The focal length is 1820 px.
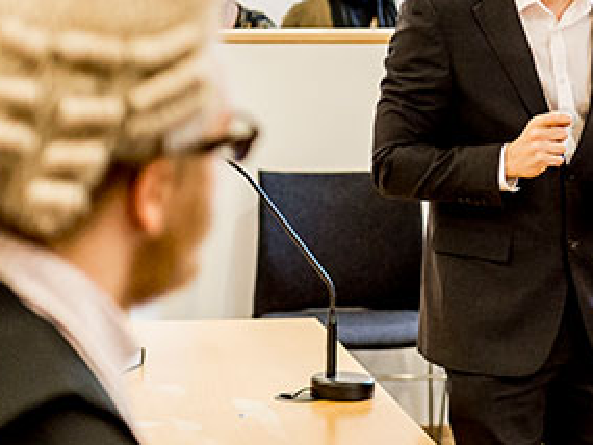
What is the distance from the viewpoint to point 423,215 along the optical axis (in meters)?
5.59

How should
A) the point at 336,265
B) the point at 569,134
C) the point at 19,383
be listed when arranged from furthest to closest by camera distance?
the point at 336,265 > the point at 569,134 > the point at 19,383

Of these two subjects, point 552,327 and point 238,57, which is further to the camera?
point 238,57

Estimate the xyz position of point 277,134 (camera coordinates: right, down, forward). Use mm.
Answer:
(-57, -273, 5632)

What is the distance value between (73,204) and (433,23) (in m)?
2.55

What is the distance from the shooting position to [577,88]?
3404 millimetres

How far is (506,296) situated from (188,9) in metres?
2.53

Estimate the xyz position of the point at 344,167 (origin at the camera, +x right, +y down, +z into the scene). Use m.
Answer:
(0.15, -0.17, 5.66)

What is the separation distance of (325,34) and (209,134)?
15.4 ft

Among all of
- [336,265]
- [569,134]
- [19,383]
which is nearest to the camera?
[19,383]

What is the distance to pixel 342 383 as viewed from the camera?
10.8ft

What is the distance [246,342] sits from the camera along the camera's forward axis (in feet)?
12.8

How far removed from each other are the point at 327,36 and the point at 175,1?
15.4ft

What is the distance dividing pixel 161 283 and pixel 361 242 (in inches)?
179

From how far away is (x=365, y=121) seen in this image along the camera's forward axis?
18.5ft

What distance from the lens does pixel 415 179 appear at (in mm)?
3321

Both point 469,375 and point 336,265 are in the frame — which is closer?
point 469,375

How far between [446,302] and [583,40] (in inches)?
22.0

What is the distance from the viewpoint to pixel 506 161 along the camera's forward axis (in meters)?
3.18

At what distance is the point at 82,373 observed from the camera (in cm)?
87

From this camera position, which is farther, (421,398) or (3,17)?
(421,398)

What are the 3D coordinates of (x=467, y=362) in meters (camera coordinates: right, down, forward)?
(0.32, 0.26, 3.40)

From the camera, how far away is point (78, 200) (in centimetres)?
88
